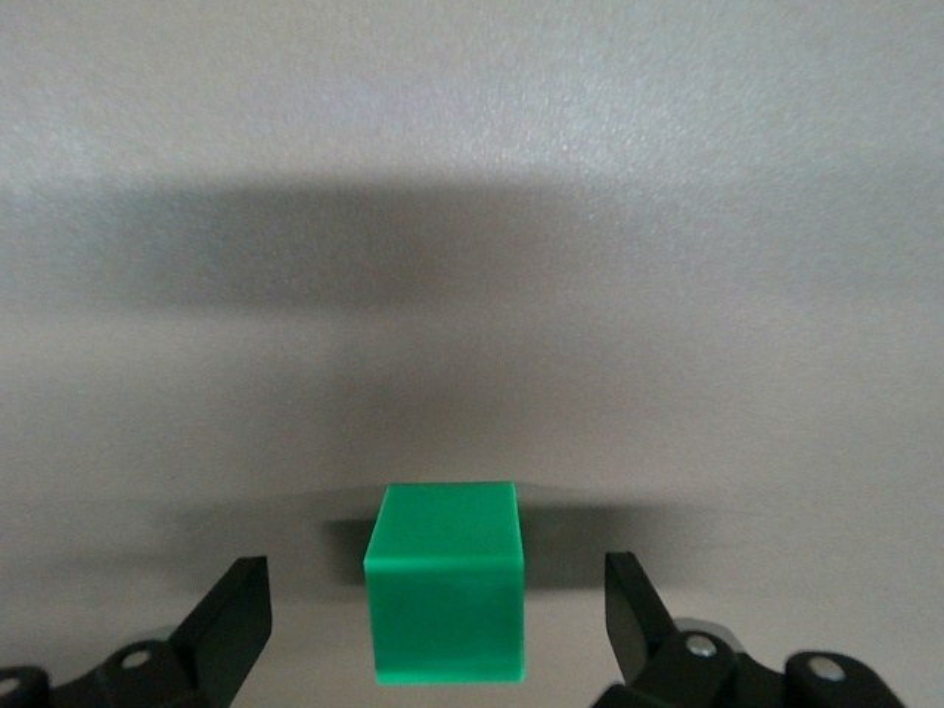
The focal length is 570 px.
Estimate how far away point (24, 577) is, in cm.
16.3
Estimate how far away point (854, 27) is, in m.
0.118
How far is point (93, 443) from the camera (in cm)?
15.0
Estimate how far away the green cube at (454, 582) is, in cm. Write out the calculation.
Real size ≈ 3.5 cm
Endpoints: (368, 585), (523, 581)
Apparent size = √((523 − 368)² + (585 − 581)²) = 155 px
Distance from the camera = focal length × real size / apparent size = 570 × 3.5 / 155 = 12.9 cm
